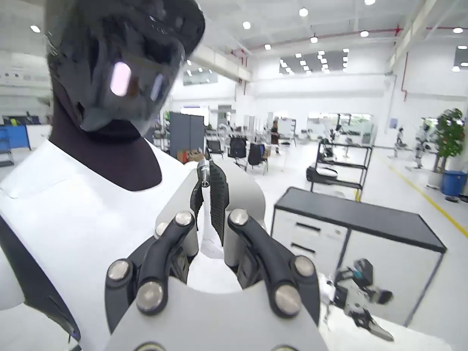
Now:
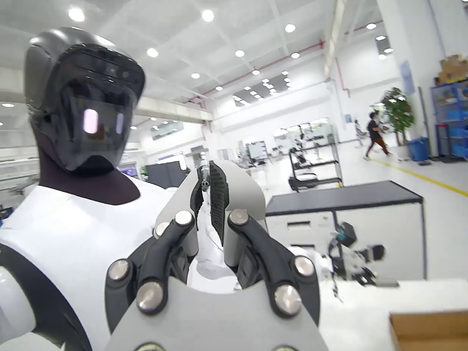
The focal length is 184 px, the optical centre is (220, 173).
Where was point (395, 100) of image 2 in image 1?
[451, 123]
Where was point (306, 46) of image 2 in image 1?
[380, 27]
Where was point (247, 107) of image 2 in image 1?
[290, 77]
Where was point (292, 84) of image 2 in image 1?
[349, 66]
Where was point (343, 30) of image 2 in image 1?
[426, 23]
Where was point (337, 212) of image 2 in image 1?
[352, 231]
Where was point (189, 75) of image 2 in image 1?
[240, 22]
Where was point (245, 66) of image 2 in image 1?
[305, 29]
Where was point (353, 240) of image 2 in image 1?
[369, 283]
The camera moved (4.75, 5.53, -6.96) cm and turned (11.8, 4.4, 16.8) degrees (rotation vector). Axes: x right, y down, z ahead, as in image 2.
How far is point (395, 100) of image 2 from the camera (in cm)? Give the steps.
In image 1: (451, 123)
Lens distortion: too large to triangulate
Estimated depth ≈ 361.6 cm
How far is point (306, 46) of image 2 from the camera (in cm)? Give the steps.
In image 1: (380, 27)
Lens distortion: too large to triangulate
Estimated depth ≈ 564.3 cm
